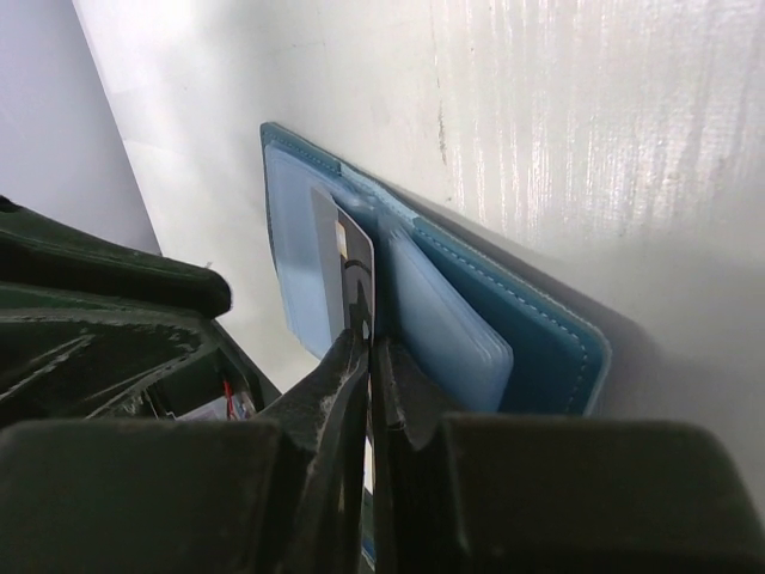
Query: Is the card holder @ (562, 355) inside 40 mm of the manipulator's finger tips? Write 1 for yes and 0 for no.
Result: 0
